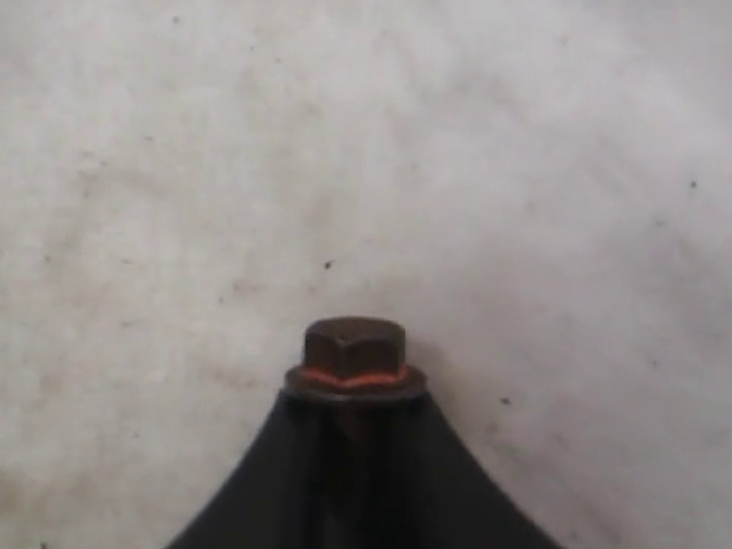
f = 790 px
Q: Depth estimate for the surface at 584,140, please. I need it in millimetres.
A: 131 millimetres
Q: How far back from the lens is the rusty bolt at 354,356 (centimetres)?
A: 11.1 centimetres
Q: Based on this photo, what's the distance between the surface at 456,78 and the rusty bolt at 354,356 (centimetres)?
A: 5.0 centimetres
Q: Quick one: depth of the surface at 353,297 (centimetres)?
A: 12.9 centimetres
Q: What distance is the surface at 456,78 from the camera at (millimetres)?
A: 128 millimetres
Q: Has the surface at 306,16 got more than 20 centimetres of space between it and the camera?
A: No
